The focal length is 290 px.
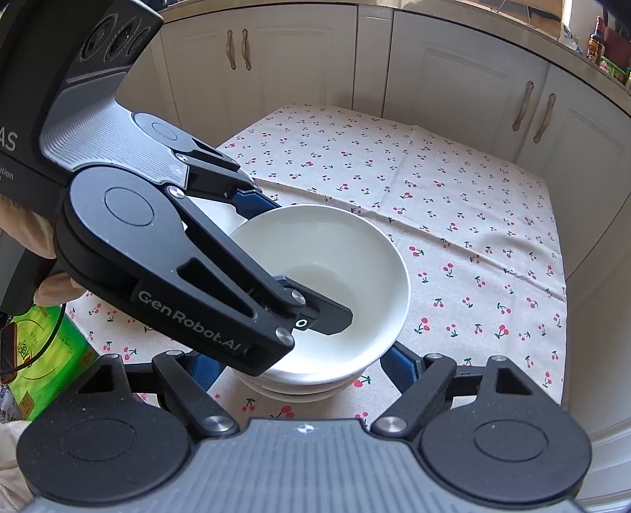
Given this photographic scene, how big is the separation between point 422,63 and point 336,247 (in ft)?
2.139

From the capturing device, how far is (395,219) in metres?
0.325

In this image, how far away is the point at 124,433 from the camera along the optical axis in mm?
47

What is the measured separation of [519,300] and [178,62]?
47.25 inches

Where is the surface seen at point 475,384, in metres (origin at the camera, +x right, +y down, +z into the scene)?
(0.057, 0.038, 0.082)

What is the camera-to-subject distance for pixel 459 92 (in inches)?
21.26

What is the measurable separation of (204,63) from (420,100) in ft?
2.351

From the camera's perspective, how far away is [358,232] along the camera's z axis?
165mm

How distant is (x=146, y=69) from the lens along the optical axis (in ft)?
2.874

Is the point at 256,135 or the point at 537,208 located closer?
the point at 537,208

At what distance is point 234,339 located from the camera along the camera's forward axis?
7.8cm

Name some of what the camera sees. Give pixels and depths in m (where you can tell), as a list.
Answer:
- white bowl (335, 261): 0.176 m
- green box (51, 367)

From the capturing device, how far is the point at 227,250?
0.097 metres

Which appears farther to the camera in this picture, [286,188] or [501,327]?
[286,188]

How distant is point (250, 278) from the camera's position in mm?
99

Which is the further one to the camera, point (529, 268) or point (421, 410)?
point (529, 268)

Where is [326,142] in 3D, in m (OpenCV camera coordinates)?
(0.033, -0.213, 0.455)

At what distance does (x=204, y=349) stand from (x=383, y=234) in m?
0.113
